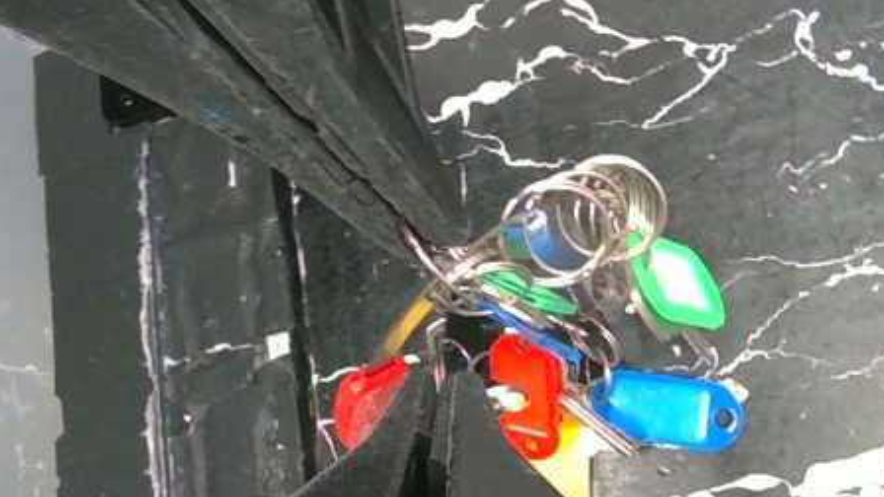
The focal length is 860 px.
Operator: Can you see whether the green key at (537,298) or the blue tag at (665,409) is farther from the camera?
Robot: blue tag
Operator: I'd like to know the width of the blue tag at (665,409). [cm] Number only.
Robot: 2.2
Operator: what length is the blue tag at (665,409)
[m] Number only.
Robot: 0.048
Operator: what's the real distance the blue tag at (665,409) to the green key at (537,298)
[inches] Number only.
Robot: 4.1
